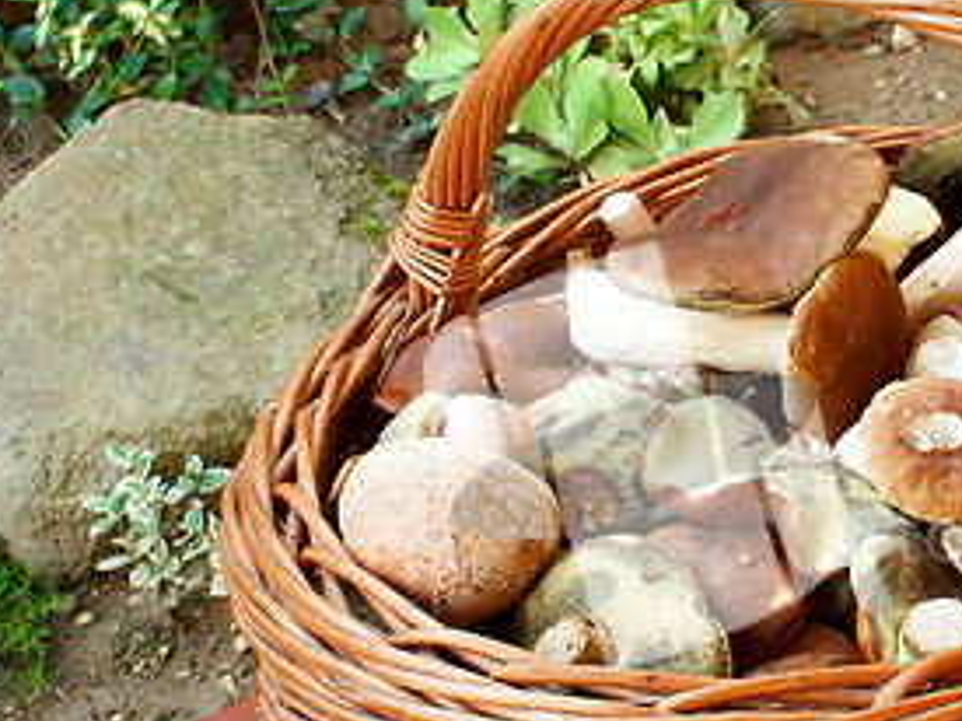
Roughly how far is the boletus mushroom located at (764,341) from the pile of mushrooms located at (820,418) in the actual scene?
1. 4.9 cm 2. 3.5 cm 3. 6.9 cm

1

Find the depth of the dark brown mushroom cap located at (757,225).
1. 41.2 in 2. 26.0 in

1

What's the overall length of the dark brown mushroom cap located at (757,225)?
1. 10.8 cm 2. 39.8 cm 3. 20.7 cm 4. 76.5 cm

1

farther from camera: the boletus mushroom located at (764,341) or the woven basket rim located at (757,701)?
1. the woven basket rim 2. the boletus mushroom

2

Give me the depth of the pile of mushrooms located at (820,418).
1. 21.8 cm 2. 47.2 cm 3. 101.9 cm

3

